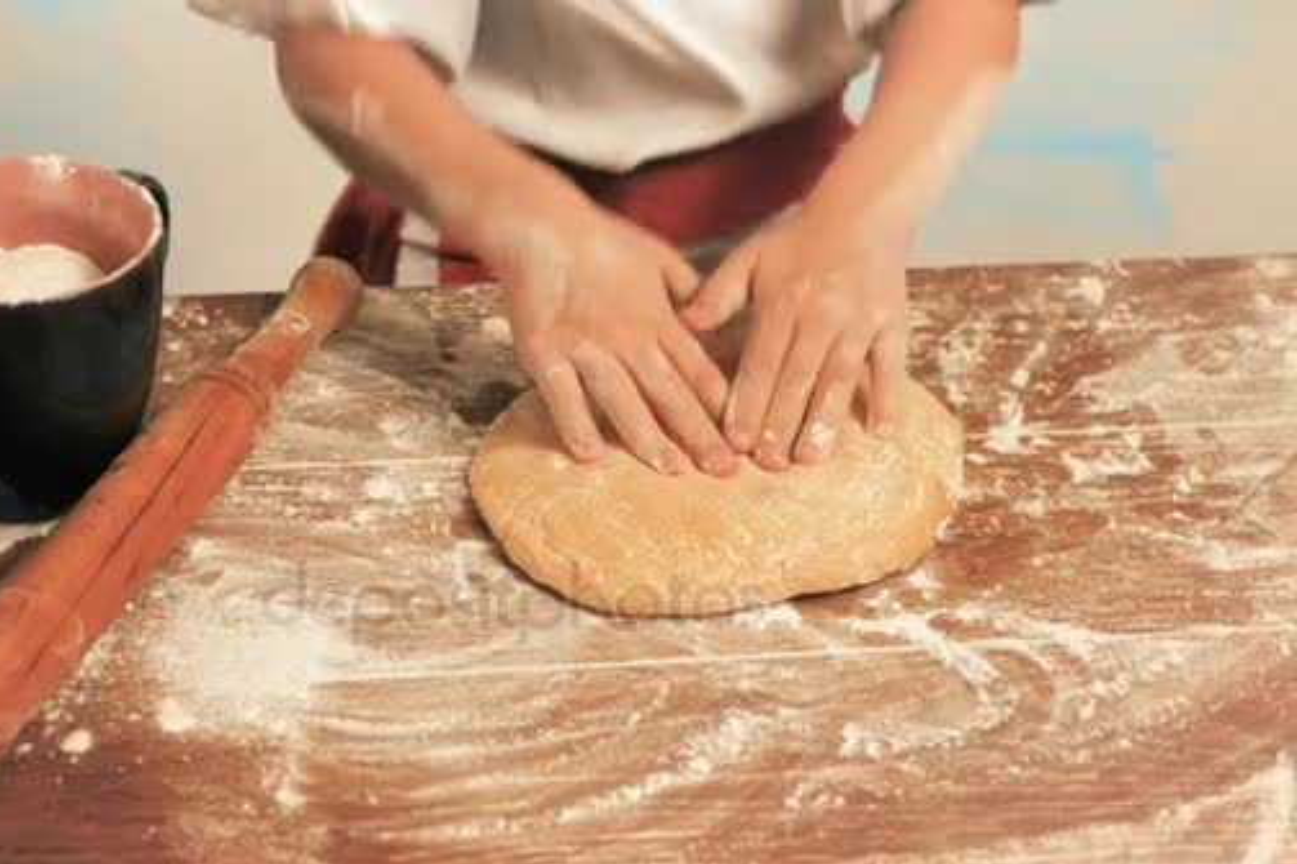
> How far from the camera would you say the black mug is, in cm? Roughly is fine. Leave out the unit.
74
